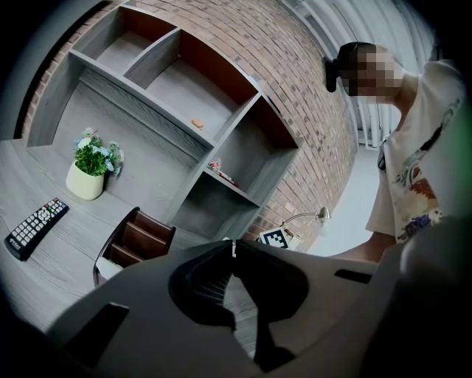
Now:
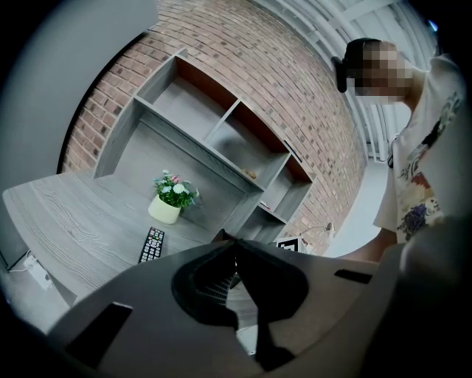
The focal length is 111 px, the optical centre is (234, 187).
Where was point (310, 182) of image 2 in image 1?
[293, 149]
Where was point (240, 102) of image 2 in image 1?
[182, 32]
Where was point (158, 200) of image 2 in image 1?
[75, 167]
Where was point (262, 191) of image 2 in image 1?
[211, 148]
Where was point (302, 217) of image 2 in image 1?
[286, 202]
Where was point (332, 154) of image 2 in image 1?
[322, 127]
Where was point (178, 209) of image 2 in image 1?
[98, 179]
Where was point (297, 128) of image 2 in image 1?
[276, 84]
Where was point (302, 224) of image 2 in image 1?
[285, 211]
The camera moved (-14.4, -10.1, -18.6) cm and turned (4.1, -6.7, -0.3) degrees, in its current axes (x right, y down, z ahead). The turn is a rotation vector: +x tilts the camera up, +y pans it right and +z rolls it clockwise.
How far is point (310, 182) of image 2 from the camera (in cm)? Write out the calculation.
Same point in image 1: (293, 149)
Lens distortion: too large to triangulate
Depth ≈ 56.5 cm
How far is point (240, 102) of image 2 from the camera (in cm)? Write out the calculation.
Same point in image 1: (182, 32)
Lens distortion: too large to triangulate
Depth ≈ 35.2 cm
